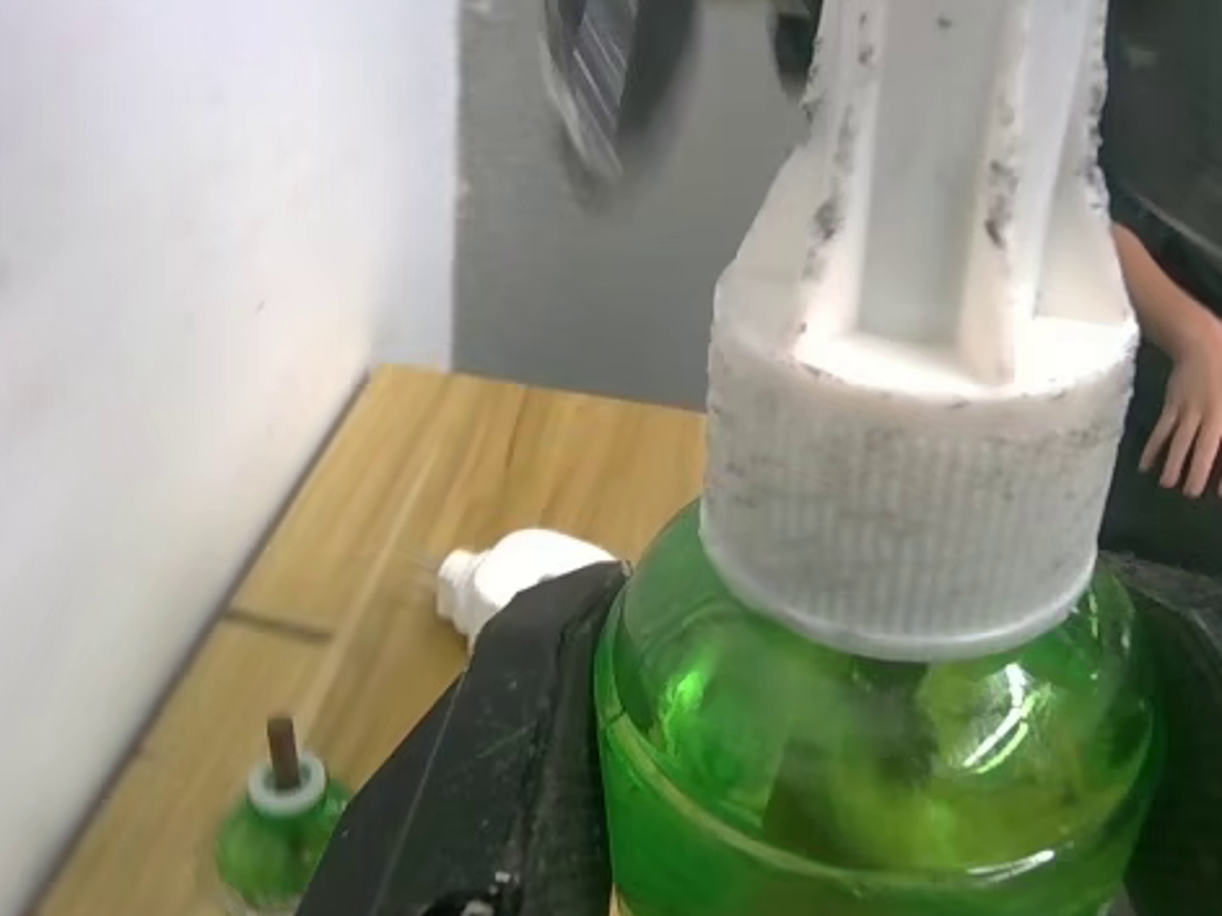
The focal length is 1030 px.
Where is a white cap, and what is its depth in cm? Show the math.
Pixel: (924, 346)
Edge pixels: (737, 258), (1120, 279)
Size in the image = √((1120 − 737)² + (279 − 258)²) = 384 px
True size ≈ 2.3 cm
Depth = focal length × true size / size in the image = 1030 × 2.3 / 384 = 6.2 cm
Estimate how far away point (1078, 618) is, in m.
0.071
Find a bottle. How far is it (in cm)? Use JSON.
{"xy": [878, 714], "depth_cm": 6.5}
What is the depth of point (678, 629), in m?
0.071
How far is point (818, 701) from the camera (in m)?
0.066
